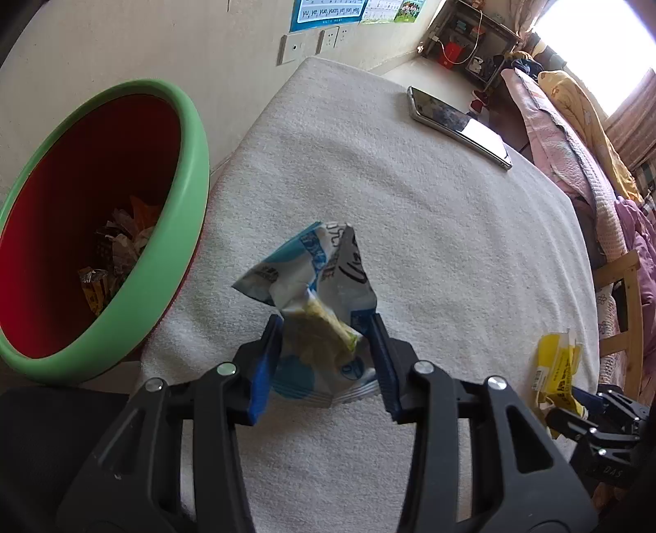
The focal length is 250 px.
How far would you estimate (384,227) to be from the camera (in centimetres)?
17.1

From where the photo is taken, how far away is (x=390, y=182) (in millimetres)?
190

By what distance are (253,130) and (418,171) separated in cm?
14.5

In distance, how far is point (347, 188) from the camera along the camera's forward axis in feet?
0.578

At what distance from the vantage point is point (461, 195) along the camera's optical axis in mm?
208

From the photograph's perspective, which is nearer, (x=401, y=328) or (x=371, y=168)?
(x=401, y=328)

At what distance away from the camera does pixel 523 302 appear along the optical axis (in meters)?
0.180

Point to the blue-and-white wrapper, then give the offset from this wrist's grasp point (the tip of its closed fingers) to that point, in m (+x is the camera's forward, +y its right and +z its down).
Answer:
(312, 295), offset (-0.039, -0.005, -0.021)

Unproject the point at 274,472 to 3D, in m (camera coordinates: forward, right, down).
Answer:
(0.098, -0.028, 0.116)

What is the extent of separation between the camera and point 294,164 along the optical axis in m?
0.176

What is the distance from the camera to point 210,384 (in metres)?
0.068

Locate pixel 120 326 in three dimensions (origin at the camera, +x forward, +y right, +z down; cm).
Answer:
(8.6, -9.7, 3.2)

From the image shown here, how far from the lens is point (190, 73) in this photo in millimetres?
304

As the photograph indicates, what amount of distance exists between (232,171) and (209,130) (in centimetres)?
41.9

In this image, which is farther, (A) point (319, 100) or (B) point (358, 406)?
(A) point (319, 100)

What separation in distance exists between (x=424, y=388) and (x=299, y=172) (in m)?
0.156

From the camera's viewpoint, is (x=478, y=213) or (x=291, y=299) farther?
(x=478, y=213)

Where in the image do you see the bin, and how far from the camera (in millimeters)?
(181, 213), 111 millimeters

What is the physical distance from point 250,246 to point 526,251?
26.4cm
